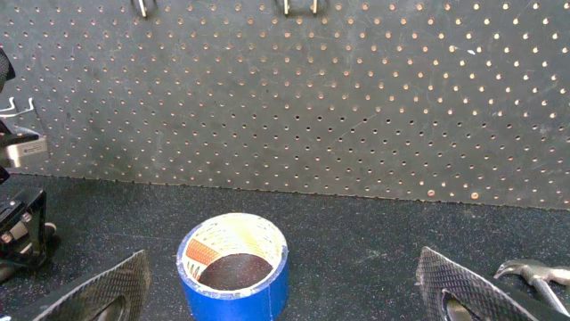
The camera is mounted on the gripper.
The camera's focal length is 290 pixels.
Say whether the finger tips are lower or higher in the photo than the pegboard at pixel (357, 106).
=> Lower
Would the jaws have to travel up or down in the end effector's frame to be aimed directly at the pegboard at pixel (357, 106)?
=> down
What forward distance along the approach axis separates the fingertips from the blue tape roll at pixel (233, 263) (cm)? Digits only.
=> 13.2
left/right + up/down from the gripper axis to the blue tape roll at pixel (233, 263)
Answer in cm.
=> 5.2 to the left / 14.9 down
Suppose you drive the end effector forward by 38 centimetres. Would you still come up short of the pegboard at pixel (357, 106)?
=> No
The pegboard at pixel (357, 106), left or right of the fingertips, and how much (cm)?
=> 7.7 to the right
